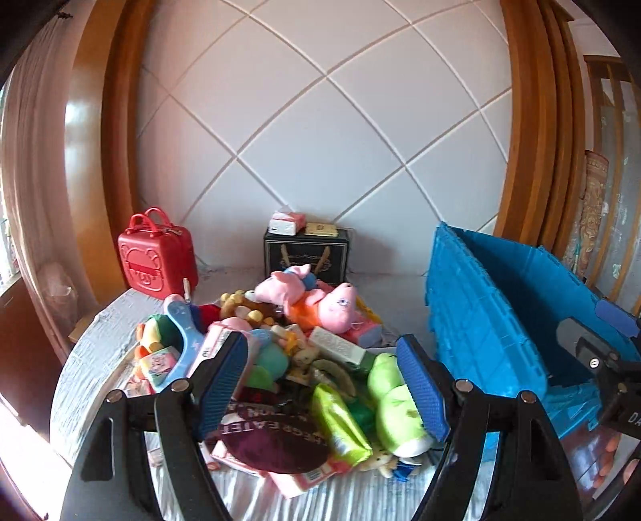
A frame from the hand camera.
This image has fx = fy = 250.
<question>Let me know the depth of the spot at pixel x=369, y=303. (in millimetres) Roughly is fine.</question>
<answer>The z-distance from the camera to the spot at pixel x=369, y=303 is 787 mm.</answer>
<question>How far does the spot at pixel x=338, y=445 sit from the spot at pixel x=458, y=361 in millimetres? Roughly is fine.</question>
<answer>Measured in 3D, the distance from the spot at pixel x=458, y=361 to the spot at pixel x=338, y=445 is 241 mm.</answer>
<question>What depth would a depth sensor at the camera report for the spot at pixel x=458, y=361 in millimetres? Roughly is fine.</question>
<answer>The spot at pixel x=458, y=361 is at a depth of 354 mm.</answer>
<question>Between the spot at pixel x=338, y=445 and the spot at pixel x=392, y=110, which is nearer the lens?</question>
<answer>Comparing the spot at pixel x=392, y=110 with the spot at pixel x=338, y=445, the nearer to the camera is the spot at pixel x=338, y=445.</answer>
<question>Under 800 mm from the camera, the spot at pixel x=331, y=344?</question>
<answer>Yes</answer>
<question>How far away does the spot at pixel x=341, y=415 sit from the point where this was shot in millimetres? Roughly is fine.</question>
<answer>The distance from the camera to the spot at pixel x=341, y=415 is 336 mm.</answer>
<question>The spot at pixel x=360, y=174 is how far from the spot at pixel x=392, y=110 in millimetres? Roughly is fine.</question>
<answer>The Euclidean distance from the spot at pixel x=392, y=110 to the spot at pixel x=360, y=174 measures 264 mm.</answer>
